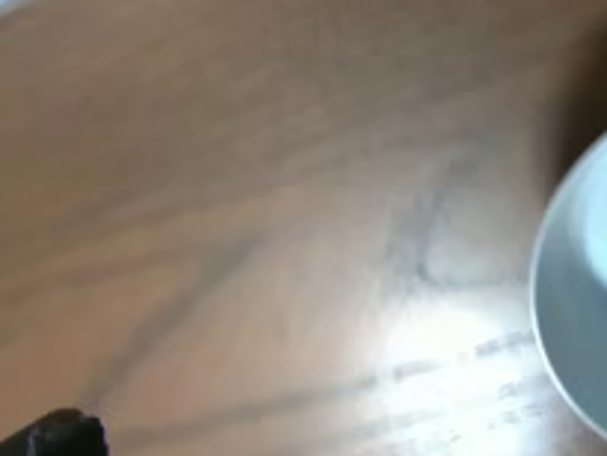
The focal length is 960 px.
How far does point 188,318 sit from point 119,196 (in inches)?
1.90

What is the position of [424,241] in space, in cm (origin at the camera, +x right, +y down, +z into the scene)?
(4.1, 0.4, 31.8)

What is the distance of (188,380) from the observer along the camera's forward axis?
0.356 metres

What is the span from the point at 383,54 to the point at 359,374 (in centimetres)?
11.3

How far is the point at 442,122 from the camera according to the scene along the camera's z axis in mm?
303

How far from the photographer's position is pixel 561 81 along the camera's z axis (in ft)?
0.950

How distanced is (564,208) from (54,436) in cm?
22.4

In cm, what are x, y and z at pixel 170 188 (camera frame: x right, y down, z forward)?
(-4.3, -1.4, 33.2)

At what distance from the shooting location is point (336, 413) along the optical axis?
0.347 m

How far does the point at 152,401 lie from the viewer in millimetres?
362

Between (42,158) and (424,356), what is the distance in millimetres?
146

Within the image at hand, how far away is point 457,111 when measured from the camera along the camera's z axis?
300mm

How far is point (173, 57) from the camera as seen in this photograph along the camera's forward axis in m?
0.316

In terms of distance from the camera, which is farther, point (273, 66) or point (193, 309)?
point (193, 309)

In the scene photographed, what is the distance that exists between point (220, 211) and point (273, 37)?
0.206ft

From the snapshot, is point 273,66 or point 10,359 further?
point 10,359

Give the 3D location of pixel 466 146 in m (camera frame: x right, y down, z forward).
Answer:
(0.053, -0.026, 0.304)

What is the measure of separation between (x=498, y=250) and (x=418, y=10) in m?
0.083

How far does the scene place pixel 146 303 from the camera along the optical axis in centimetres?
34.9

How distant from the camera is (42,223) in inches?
13.67
